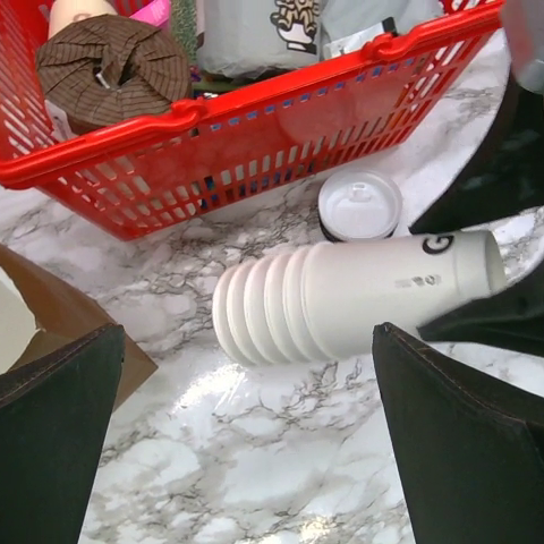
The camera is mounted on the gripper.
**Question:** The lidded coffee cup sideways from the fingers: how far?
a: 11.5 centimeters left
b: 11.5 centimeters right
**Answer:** b

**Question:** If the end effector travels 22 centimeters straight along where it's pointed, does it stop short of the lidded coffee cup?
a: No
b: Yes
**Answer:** b

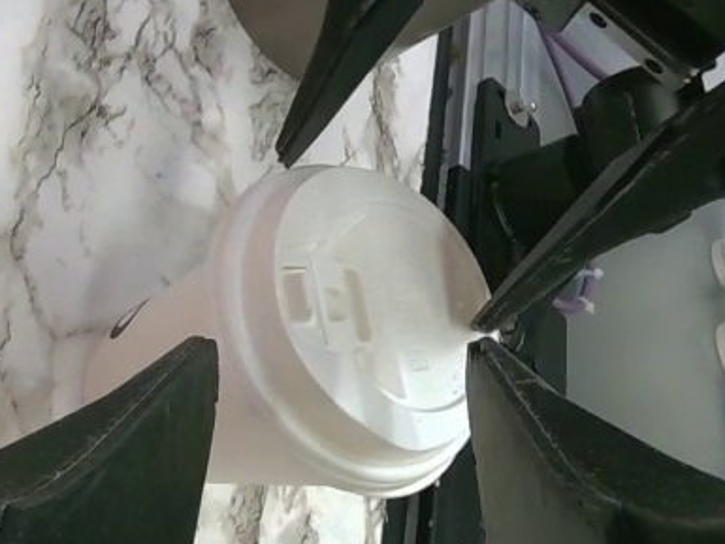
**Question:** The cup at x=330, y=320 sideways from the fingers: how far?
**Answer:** 0.3 centimeters left

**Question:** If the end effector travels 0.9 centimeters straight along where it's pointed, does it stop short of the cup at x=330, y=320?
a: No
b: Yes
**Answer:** b

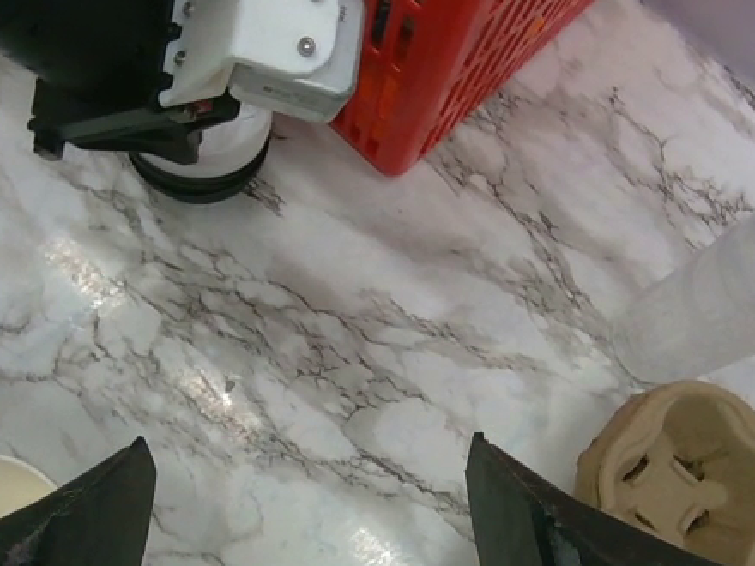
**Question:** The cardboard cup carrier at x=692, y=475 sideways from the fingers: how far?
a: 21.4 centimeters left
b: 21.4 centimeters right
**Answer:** b

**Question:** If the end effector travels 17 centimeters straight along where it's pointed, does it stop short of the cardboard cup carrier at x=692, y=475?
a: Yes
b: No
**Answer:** b

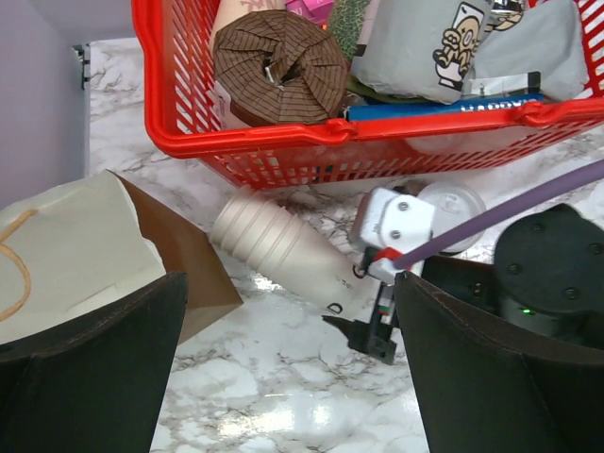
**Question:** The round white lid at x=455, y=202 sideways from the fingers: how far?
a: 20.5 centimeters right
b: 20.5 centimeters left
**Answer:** a

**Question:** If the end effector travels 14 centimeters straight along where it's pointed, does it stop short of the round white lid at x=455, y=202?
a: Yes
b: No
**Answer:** a

